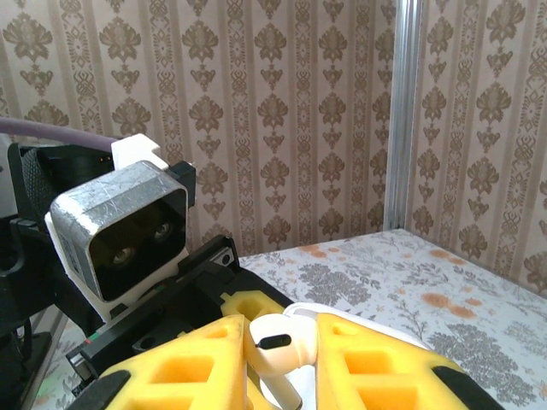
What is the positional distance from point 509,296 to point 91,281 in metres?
0.606

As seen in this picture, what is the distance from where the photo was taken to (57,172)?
0.183 m

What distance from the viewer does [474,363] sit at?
0.393 m

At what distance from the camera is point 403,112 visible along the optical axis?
79.7 centimetres

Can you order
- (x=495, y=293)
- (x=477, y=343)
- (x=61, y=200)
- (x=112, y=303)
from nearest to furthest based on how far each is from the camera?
(x=61, y=200), (x=112, y=303), (x=477, y=343), (x=495, y=293)

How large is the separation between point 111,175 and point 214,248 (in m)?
0.083

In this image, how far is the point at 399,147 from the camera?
0.821 meters

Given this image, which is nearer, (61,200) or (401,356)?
(401,356)

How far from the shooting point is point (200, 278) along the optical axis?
0.532ft

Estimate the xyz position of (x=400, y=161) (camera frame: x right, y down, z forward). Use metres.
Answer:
(0.310, -0.107, 0.830)

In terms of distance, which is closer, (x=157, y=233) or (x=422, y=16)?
(x=157, y=233)

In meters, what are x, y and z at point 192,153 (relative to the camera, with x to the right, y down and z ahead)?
(-0.171, -0.106, 0.686)

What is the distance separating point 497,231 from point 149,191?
0.691m

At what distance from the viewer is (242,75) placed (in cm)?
67.8

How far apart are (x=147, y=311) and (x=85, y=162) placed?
94mm

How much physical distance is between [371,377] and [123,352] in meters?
0.120

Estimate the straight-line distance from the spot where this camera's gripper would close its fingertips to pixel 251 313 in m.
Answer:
0.064

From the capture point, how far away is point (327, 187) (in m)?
0.809

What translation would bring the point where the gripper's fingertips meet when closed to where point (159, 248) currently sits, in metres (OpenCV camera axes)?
(-0.049, -0.018, 0.044)

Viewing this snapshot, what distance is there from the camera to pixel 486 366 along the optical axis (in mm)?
390

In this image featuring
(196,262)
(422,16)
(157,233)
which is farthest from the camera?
(422,16)

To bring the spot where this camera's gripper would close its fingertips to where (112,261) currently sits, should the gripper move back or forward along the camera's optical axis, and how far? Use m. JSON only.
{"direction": "forward", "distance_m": 0.025}

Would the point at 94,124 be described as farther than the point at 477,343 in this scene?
Yes

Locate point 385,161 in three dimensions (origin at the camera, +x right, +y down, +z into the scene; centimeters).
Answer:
(27.8, -10.9, 84.5)

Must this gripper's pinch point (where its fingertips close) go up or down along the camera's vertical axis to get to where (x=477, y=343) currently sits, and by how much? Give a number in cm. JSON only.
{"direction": "down", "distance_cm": 14.3}

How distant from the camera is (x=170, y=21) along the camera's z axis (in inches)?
24.11

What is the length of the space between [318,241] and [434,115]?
394mm
